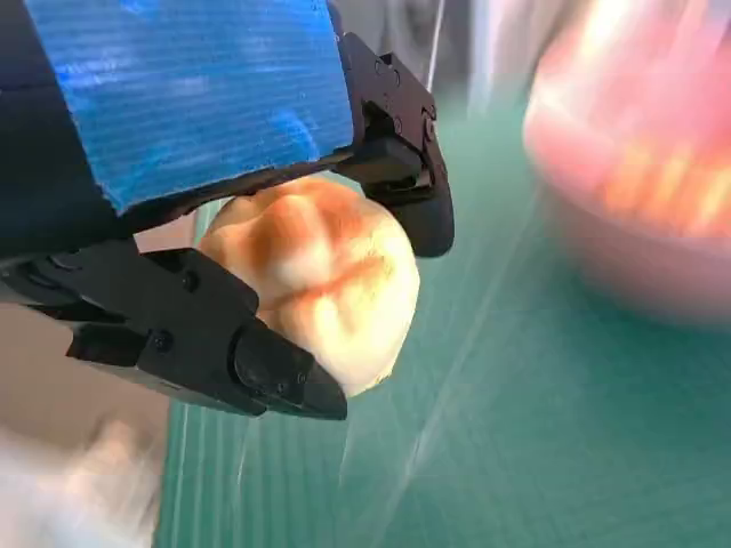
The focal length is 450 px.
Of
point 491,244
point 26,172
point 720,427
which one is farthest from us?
point 491,244

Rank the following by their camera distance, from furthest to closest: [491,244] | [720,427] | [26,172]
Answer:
[491,244] → [720,427] → [26,172]

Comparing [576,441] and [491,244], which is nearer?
[576,441]

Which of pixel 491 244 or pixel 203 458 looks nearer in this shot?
pixel 203 458

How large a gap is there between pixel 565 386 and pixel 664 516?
2.71 inches

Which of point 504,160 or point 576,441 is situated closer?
point 576,441

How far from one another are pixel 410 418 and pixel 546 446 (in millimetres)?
67

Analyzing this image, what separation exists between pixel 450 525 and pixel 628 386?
0.394 ft

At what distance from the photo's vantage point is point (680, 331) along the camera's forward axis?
0.837 feet

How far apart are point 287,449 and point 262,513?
0.03 meters

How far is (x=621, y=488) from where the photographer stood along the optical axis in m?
0.20

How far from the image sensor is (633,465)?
205 mm

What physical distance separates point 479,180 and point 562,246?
104 millimetres

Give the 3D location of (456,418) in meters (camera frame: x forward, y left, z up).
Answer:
(0.232, -0.048, -0.074)

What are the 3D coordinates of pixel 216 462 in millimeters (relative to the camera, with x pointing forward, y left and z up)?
(230, 76, -96)

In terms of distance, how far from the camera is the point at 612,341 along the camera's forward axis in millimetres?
255

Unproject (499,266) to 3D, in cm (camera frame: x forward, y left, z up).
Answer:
(31.2, -9.4, 0.7)

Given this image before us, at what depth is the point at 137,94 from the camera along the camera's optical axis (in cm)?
5.4

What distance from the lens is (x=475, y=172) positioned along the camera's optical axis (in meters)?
0.40

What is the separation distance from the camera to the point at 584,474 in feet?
0.67

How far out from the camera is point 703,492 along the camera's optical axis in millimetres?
193

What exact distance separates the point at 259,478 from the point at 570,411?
0.16 metres

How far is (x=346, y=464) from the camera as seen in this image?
0.22 metres
